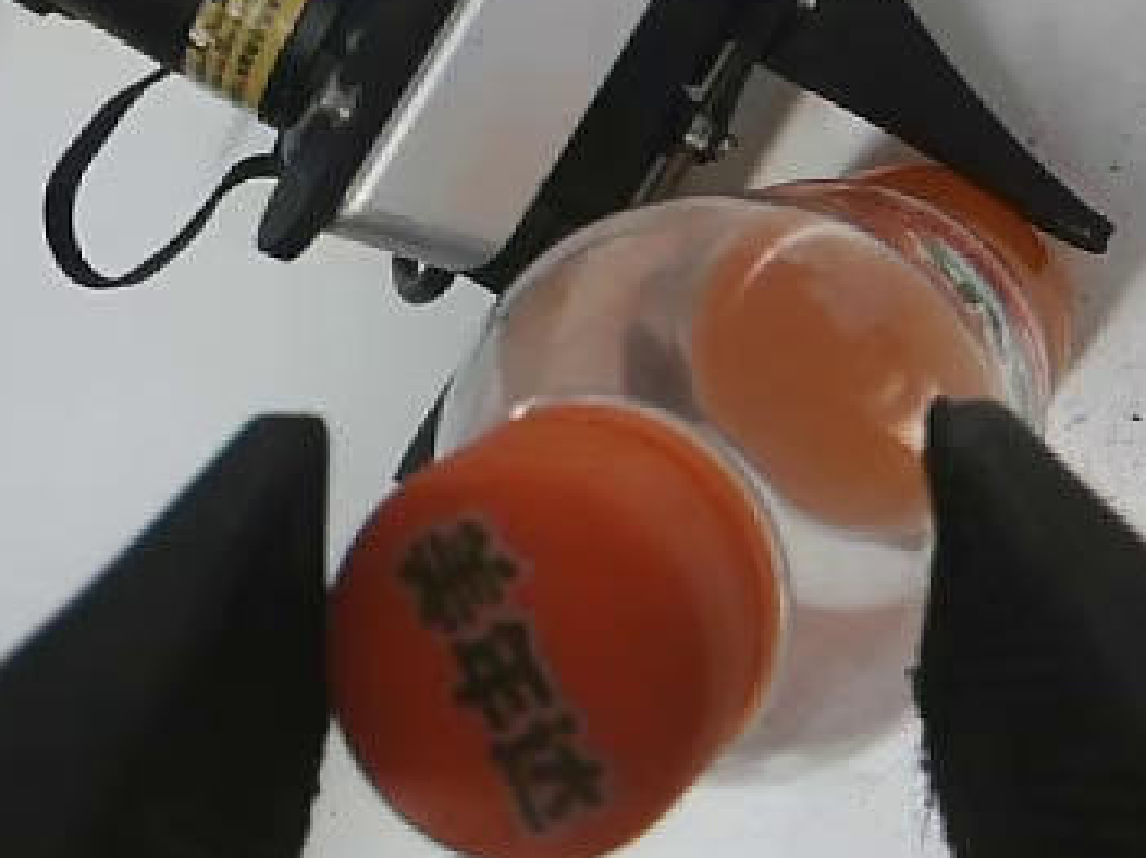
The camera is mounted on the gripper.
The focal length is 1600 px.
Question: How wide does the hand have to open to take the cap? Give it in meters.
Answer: 0.033

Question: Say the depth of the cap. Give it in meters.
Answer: 0.105

